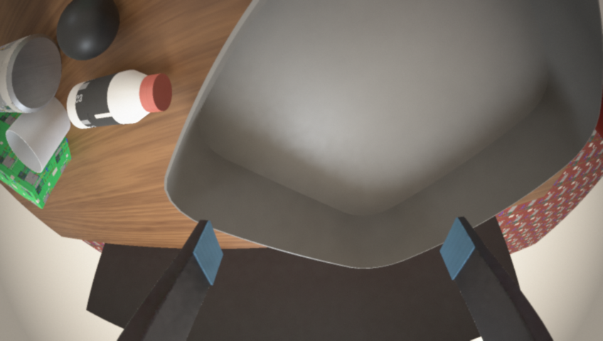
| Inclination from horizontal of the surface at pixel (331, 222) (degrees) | 90 |
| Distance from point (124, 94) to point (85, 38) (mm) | 54 |
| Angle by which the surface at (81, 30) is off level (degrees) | 36 |
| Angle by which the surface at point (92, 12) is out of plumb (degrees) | 27 |
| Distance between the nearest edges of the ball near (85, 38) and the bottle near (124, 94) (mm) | 22 |
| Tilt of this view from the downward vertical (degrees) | 49 |
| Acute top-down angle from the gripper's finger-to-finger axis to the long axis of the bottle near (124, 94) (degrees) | 4 |
